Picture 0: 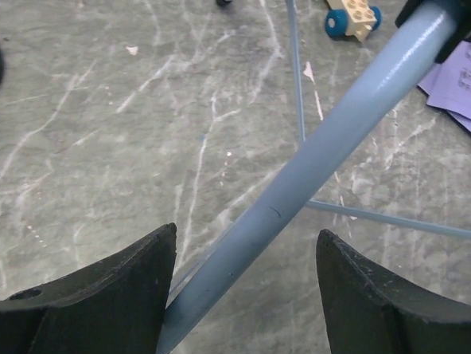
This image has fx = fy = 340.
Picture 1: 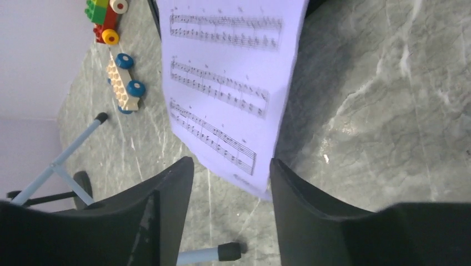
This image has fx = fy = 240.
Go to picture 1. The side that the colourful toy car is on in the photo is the left.
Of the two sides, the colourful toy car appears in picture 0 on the right.
